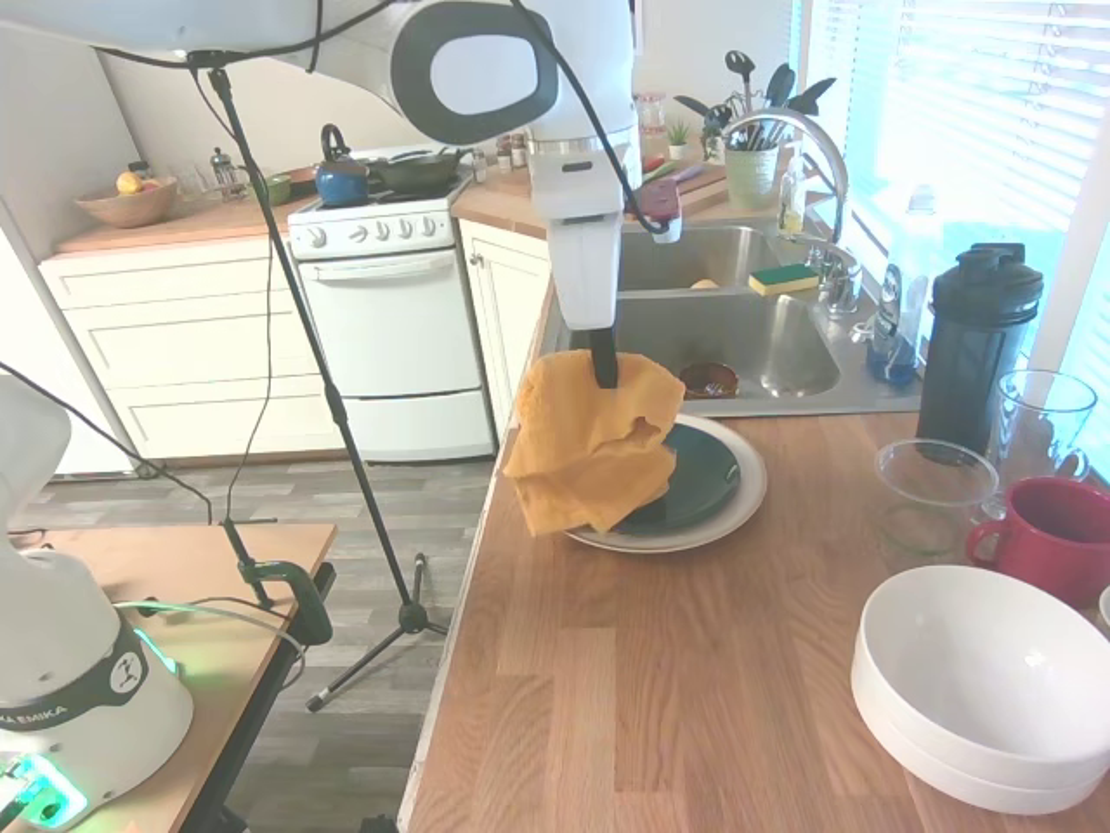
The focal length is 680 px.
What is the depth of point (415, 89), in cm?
43.7
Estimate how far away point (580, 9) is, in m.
0.44
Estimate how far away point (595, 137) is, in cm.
48.2
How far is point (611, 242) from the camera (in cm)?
46.7
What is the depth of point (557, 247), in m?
0.47
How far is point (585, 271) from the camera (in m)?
0.47
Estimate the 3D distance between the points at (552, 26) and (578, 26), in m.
0.02
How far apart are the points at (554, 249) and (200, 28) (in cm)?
27.2
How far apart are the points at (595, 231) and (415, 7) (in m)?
0.18
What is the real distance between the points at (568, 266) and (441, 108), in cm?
13.0
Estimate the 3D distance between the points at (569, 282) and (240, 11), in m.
0.29
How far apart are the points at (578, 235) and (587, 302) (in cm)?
4.7
